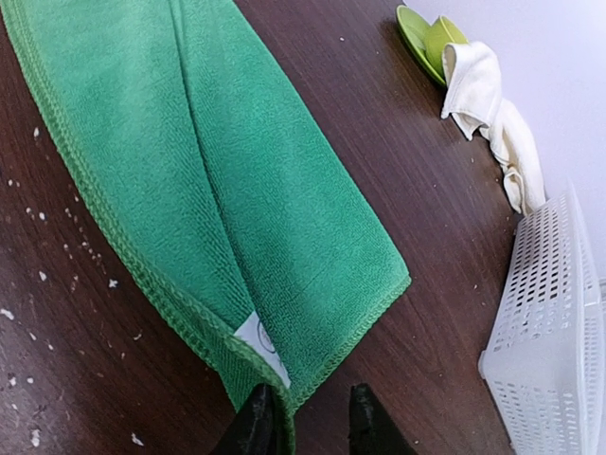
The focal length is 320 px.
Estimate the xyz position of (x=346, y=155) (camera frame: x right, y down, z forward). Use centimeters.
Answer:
(2.6, -4.6, 21.0)

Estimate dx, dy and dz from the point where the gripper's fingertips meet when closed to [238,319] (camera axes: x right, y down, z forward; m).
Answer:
(-0.029, -0.017, 0.030)

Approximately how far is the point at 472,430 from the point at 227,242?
27.3cm

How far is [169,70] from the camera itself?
0.13 metres

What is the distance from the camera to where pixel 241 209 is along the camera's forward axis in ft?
0.47

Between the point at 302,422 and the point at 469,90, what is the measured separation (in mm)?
383

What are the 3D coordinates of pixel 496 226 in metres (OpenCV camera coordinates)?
(0.240, 0.001, 0.361)

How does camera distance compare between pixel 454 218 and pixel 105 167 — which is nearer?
pixel 105 167

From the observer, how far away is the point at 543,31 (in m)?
0.33

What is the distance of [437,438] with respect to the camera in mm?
193

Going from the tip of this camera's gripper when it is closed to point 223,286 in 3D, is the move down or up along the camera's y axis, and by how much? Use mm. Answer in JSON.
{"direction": "up", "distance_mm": 30}

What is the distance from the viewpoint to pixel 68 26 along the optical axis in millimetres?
107

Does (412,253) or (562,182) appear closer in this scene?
(412,253)

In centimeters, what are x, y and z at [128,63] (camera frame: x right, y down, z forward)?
(-8.3, -7.5, 12.0)

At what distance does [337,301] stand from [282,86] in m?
0.13

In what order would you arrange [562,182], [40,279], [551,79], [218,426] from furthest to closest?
1. [562,182]
2. [551,79]
3. [218,426]
4. [40,279]

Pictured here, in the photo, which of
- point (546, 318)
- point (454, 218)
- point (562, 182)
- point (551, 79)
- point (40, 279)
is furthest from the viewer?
point (562, 182)

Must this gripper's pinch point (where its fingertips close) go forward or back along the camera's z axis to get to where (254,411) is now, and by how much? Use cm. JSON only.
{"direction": "back", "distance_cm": 1.9}

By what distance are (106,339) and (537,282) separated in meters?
0.34

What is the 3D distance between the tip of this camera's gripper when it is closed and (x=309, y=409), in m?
0.06

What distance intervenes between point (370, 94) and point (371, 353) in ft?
0.67

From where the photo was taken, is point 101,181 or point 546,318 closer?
point 101,181

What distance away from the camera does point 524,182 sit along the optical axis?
0.41 metres

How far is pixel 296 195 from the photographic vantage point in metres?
0.16

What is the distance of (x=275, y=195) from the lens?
154 mm

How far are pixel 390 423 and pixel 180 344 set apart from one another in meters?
0.09

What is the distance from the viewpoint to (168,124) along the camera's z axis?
12.5 cm
